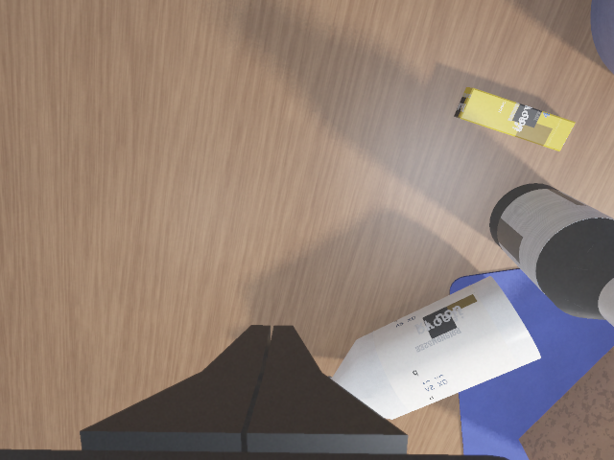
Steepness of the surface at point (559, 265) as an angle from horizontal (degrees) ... 60
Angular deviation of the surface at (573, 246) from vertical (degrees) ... 30
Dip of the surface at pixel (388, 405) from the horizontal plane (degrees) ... 3
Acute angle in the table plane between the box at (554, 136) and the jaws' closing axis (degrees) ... 16
